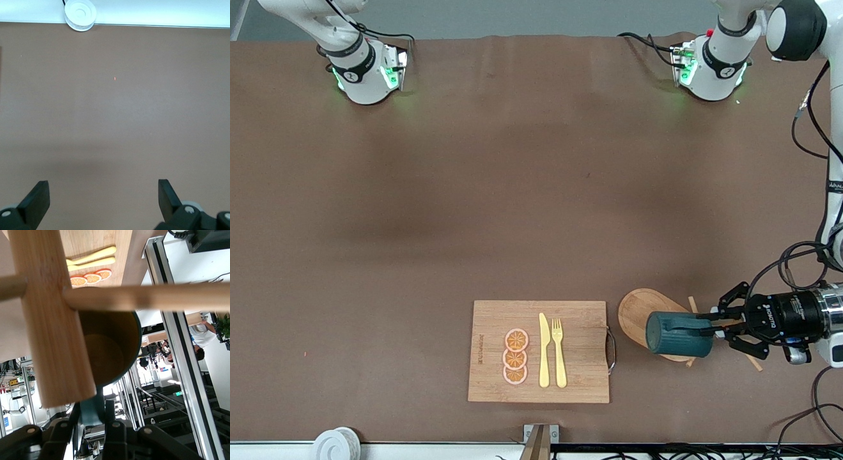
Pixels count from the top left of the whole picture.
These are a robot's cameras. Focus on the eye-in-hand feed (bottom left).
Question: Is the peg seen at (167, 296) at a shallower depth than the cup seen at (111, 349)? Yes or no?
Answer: Yes

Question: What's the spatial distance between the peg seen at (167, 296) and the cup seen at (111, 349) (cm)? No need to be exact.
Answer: Approximately 10 centimeters

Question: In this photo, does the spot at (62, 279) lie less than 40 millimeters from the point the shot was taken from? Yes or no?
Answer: No

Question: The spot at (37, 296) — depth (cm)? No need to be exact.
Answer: Approximately 8 centimeters

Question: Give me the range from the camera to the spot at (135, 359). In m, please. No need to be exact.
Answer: Approximately 0.14 meters

